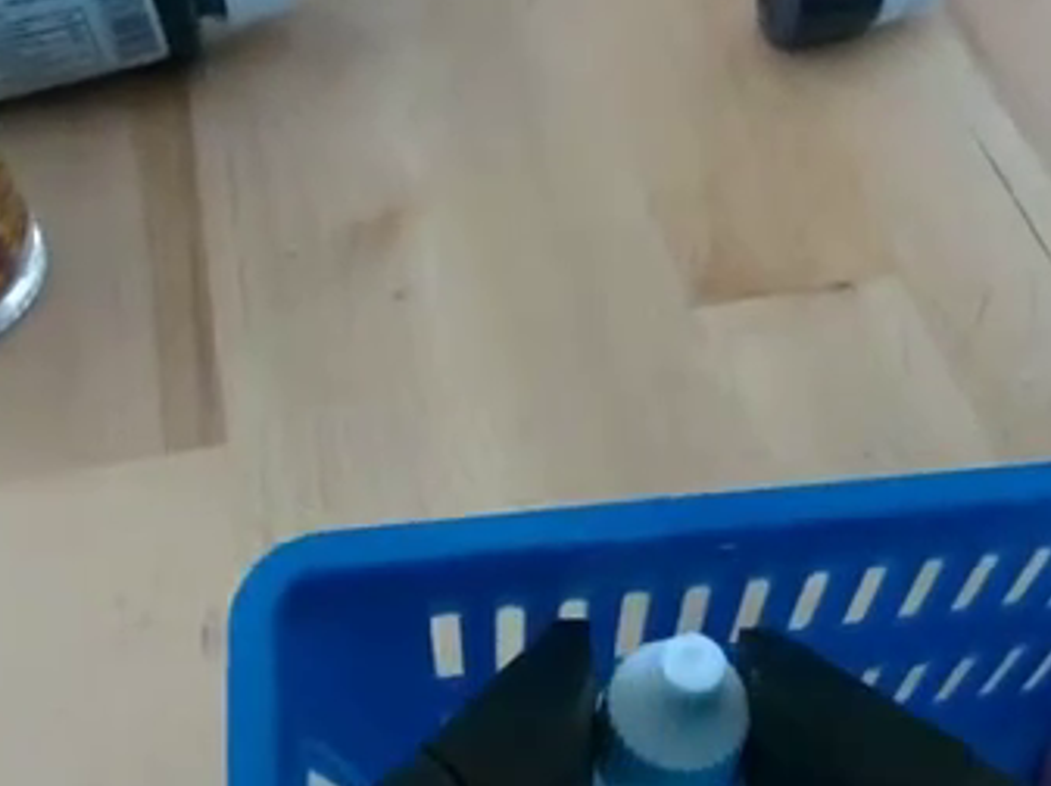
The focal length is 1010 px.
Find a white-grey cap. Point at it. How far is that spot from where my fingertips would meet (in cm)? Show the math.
Where the fingertips would meet: at (667, 666), depth ≈ 11.0 cm
White-grey cap: at (678, 715), depth ≈ 9.2 cm
Forward = object depth − fingertip depth = 9.2 − 11.0 = -1.8 cm
Right of the fingertips ≈ -0.1 cm
Down from the fingertips ≈ 0.1 cm
Straight-line distance = √(forward² + right² + down²) = √((-1.8)² + (-0.1)² + 0.1²) = 1.8 cm
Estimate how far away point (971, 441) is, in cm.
18.2
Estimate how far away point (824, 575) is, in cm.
11.3
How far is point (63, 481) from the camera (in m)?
0.165
